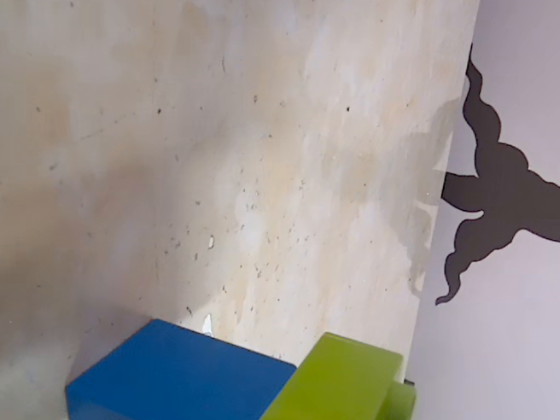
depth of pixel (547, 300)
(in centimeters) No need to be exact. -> Roughly 62 centimeters.
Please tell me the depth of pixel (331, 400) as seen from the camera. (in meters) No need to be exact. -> Roughly 0.11 meters.
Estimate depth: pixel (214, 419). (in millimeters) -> Roughly 107 millimeters.
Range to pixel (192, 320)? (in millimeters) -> Roughly 155 millimeters.
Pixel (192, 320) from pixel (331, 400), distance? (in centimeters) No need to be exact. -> Roughly 6 centimeters.
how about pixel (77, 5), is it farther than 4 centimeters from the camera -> Yes.
